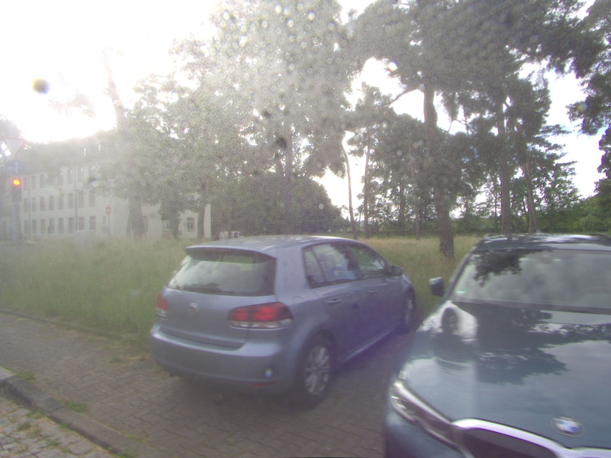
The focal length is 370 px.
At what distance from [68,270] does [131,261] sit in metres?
1.29

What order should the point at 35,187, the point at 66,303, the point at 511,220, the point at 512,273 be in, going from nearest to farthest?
the point at 512,273 → the point at 66,303 → the point at 511,220 → the point at 35,187

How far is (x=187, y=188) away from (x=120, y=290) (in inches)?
1025

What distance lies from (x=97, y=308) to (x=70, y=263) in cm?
251

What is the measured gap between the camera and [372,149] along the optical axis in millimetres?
7004

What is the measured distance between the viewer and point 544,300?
4.21m

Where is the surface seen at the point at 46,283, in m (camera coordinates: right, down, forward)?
(-5.11, 1.04, 7.67)

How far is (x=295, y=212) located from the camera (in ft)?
82.6

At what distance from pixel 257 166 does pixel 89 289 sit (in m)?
16.4

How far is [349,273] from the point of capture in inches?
162

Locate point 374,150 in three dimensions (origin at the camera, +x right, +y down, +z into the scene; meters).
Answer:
(1.30, -1.42, 6.98)

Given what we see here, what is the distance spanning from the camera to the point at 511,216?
20.4 meters

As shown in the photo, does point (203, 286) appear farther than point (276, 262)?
Yes

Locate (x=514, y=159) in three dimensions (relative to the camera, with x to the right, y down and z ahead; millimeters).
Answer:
(5871, -1866, 10233)

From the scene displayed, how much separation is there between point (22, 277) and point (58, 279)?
6.44 ft

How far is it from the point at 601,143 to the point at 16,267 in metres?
52.3

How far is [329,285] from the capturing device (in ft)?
12.0

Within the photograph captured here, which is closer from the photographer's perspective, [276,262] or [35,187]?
[276,262]

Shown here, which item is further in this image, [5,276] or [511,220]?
[511,220]

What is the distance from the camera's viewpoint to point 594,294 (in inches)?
131

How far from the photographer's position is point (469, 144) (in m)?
7.62

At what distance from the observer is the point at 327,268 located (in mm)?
3978

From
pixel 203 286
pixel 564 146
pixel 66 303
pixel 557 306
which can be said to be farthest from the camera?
pixel 564 146
